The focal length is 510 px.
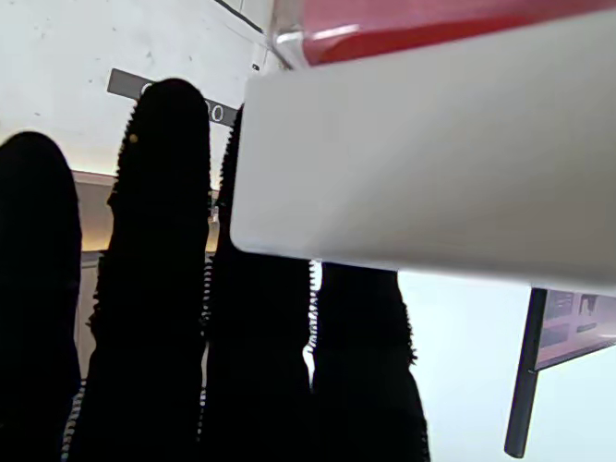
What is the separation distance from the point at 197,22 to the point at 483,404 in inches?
69.56

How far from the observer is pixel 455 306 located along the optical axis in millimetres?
1922

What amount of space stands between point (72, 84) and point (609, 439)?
221.1cm

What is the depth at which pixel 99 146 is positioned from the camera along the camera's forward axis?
0.69 metres

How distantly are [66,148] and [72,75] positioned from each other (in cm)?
9.8

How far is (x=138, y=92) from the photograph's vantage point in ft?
2.40

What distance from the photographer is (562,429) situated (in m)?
2.04

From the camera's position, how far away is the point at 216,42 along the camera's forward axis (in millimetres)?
859

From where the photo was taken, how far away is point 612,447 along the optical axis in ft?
6.72

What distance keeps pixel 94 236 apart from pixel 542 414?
1.91 metres

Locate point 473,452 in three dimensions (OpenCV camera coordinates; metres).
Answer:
(0.619, 0.842, 2.064)

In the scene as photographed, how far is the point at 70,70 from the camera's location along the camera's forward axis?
62.6 cm

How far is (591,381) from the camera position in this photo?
2.00 metres

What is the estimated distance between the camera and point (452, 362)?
1.97m

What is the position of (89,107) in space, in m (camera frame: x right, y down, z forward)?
(-0.304, -0.171, 0.661)

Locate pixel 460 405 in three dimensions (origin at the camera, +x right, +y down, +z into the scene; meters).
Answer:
(0.559, 0.649, 2.014)
